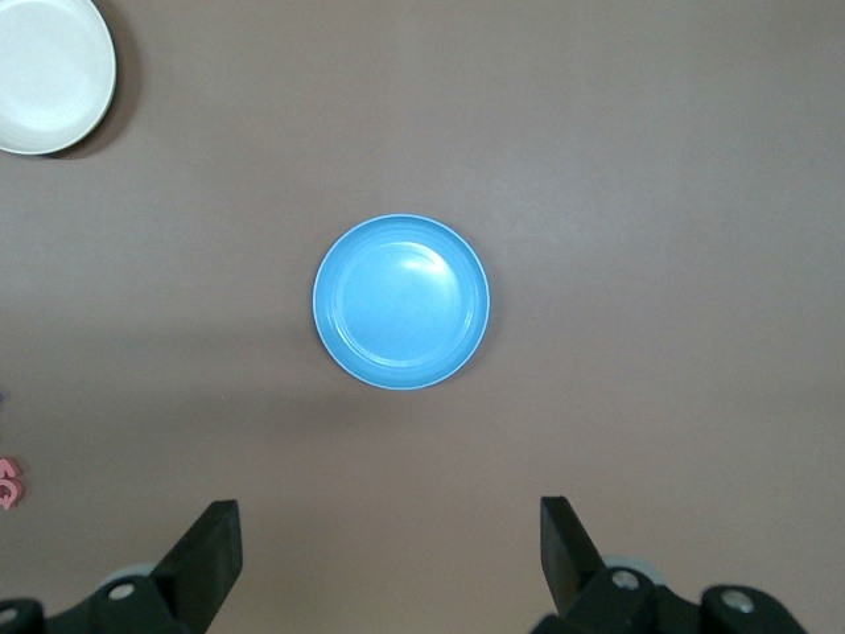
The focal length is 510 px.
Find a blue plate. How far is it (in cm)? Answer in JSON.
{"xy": [400, 287], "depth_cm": 58.7}
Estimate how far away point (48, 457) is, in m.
0.626
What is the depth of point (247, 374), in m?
0.610
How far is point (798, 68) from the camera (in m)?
0.559
